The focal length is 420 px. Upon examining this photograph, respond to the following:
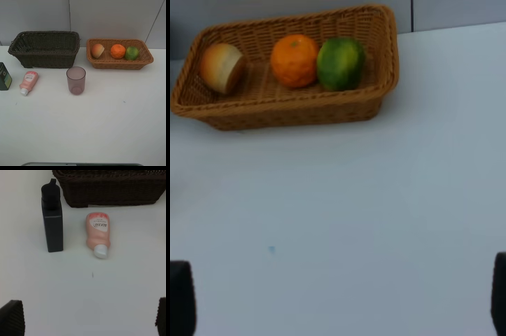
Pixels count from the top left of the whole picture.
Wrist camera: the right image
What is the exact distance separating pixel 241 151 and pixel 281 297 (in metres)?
0.221

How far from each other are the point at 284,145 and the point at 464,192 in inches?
9.34

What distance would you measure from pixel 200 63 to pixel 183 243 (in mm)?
274

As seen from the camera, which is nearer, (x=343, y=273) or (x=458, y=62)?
(x=343, y=273)

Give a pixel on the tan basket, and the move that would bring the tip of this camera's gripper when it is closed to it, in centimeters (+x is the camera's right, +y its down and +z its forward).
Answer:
(287, 112), offset (-6.8, -10.4, 42.7)

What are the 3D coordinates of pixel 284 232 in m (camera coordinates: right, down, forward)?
(-0.061, 0.073, 0.477)

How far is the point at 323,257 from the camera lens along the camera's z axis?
450 millimetres

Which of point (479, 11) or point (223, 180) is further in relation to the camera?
point (479, 11)

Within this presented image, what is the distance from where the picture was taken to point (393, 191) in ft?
1.615

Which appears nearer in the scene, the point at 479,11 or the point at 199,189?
the point at 199,189

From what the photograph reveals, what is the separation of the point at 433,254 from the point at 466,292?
1.91 inches

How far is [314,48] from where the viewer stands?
0.598 m

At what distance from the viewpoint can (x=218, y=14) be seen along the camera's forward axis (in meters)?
0.692

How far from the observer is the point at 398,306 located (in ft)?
1.332

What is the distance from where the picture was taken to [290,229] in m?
0.478

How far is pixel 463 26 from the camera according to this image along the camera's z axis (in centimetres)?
66.9

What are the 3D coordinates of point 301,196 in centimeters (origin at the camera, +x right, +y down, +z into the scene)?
(-4.3, 3.5, 50.5)

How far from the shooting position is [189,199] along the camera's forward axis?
52.6 centimetres
